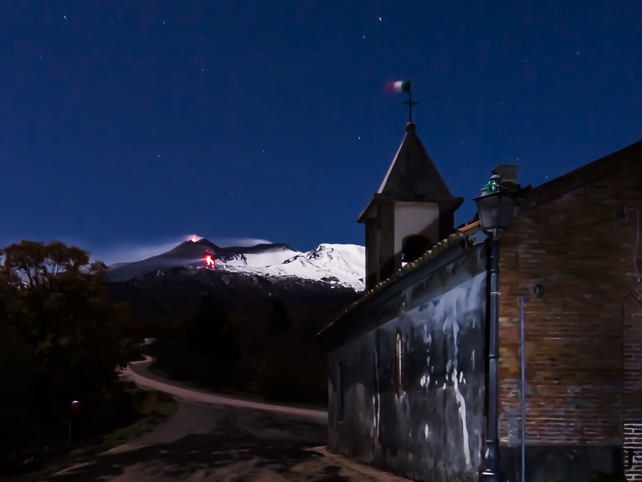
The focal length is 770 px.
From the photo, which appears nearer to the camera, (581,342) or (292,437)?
(581,342)

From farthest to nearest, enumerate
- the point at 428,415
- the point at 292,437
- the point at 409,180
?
the point at 292,437 → the point at 409,180 → the point at 428,415

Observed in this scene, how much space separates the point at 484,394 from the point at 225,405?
39.3 m

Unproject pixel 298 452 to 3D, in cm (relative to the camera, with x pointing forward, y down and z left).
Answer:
(2596, 727, 79)

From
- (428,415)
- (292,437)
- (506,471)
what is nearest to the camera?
(506,471)

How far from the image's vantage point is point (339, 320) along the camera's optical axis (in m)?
25.7

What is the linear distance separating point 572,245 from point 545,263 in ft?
1.92

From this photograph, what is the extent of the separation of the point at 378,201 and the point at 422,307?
34.2ft

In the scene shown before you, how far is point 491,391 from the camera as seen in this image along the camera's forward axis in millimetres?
11587

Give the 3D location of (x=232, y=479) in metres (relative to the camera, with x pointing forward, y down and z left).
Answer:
(17.80, 5.64, 2.09)

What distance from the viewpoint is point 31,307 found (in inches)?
1420

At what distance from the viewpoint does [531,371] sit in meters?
12.5

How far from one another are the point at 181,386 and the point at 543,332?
56.4m

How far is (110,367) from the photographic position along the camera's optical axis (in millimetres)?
37772

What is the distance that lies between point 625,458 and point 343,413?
44.3 feet

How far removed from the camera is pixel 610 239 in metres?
13.1

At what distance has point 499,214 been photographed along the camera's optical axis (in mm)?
11727

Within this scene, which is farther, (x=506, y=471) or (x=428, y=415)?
(x=428, y=415)

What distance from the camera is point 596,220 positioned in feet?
43.1

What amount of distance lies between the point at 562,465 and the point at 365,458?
1008cm

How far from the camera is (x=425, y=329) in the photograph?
54.6 ft

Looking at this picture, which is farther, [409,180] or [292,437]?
[292,437]

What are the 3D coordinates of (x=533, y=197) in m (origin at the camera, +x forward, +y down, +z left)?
(12.95, -0.69, -3.51)
